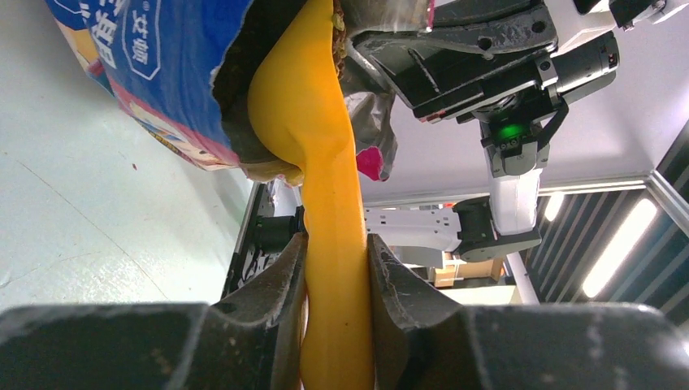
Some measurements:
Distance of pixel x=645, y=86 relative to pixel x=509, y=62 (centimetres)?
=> About 74.7 centimeters.
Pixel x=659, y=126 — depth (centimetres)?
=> About 79.4 centimeters.
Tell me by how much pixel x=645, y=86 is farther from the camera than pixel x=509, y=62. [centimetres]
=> About 50.7 centimeters.
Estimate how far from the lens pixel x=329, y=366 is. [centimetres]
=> About 10.1 centimeters.
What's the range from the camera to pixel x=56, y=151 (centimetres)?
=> About 24.1 centimeters.
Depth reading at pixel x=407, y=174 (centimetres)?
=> About 90.3 centimeters.
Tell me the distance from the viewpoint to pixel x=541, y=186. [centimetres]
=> About 90.1 centimeters.
